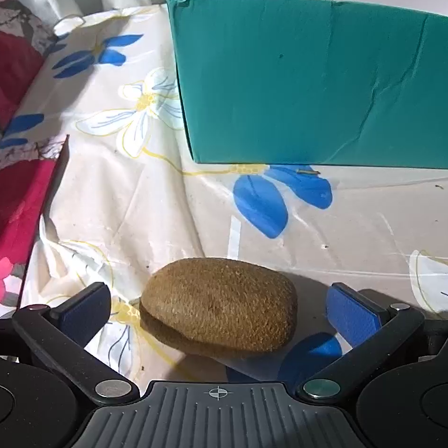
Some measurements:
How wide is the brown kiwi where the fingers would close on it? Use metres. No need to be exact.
0.04 metres
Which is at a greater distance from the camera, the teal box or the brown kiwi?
the teal box
